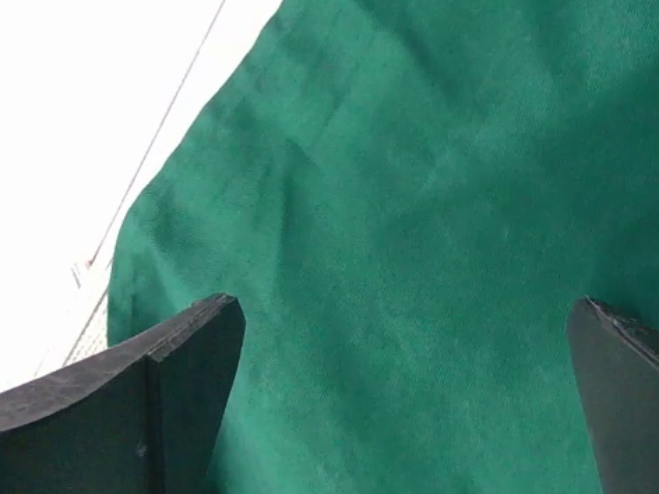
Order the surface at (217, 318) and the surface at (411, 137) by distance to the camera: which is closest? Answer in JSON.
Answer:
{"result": "surface at (217, 318)"}
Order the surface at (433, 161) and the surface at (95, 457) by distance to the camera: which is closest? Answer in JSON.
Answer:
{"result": "surface at (95, 457)"}
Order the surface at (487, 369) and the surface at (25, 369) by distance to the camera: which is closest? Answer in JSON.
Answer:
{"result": "surface at (487, 369)"}
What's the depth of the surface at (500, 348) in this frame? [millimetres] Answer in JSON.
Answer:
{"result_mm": 179}
